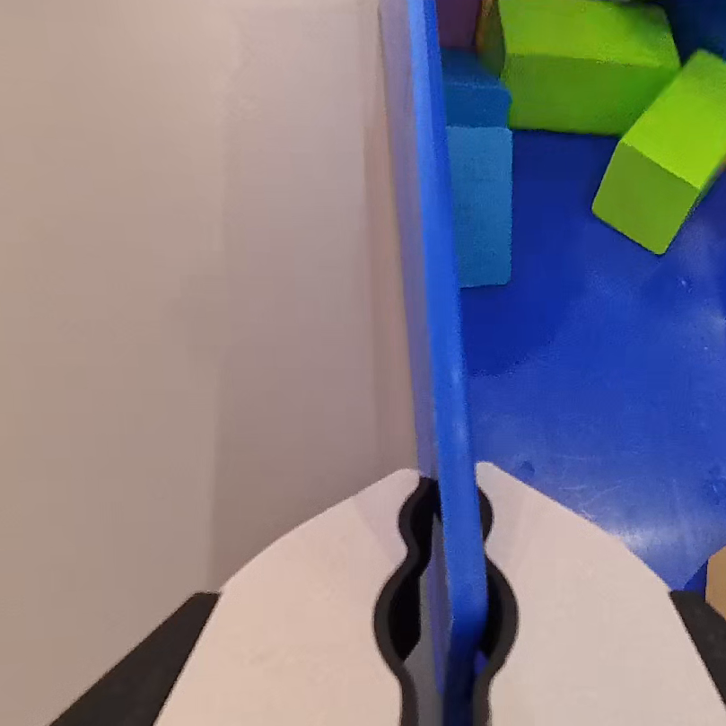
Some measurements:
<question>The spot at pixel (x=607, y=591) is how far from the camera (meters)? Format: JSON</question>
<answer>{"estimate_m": 0.087}</answer>
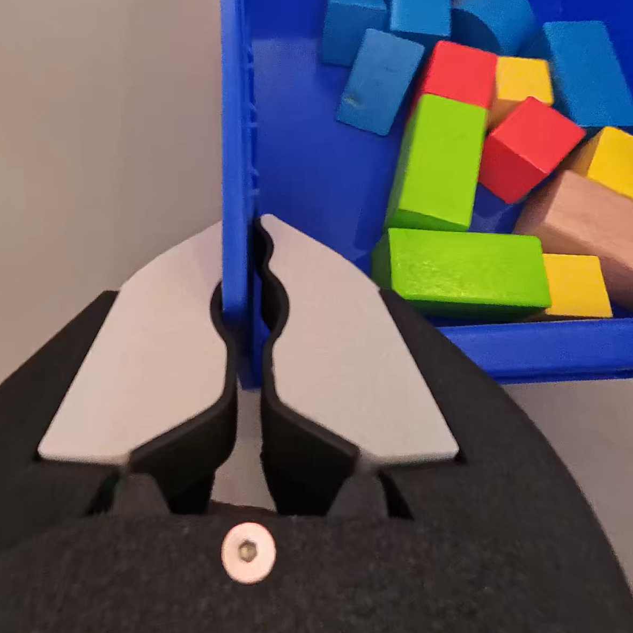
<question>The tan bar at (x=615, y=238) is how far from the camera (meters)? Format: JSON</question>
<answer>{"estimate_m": 0.186}</answer>
